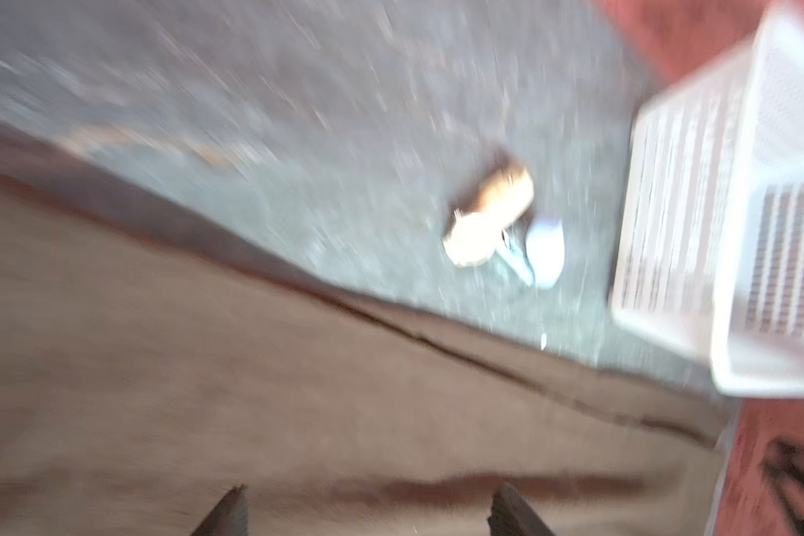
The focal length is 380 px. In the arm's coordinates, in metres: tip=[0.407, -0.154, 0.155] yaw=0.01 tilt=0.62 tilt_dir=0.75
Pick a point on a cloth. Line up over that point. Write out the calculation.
Cloth: pixel (77, 377)
Spot straight below the gripper: (252, 370)
Error right in the picture ~ -0.082 m
Error up in the picture ~ 0.006 m
Picture right, in the arm's axes = (cos(yaw), sin(yaw)) = (cos(0.01), sin(0.01)) = (1.000, 0.010)
Picture up, in the arm's axes = (-sin(yaw), cos(yaw)) = (-0.010, 1.000)
Move = error right * picture right + error up * picture up = -0.082 * (1.000, 0.010) + 0.006 * (-0.010, 1.000) = (-0.082, 0.005) m
Target = tip + move = (0.407, -0.154) + (-0.082, 0.005) = (0.325, -0.149) m
Length of the move = sqrt((-0.082)**2 + 0.005**2) = 0.082 m
Lined up before moving (within 0.02 m)? 0.082 >= 0.02, so no
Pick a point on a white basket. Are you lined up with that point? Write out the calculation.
White basket: pixel (717, 248)
Spot straight below the gripper: (252, 370)
Error right in the picture ~ 0.307 m
Error up in the picture ~ 0.068 m
Picture right, in the arm's axes = (cos(yaw), sin(yaw)) = (cos(0.01), sin(0.01)) = (1.000, 0.010)
Picture up, in the arm's axes = (-sin(yaw), cos(yaw)) = (-0.010, 1.000)
Move = error right * picture right + error up * picture up = 0.307 * (1.000, 0.010) + 0.068 * (-0.010, 1.000) = (0.306, 0.071) m
Target = tip + move = (0.407, -0.154) + (0.306, 0.071) = (0.713, -0.083) m
Length of the move = sqrt(0.306**2 + 0.071**2) = 0.314 m
Lined up (within 0.02 m)? 0.314 >= 0.02, so no
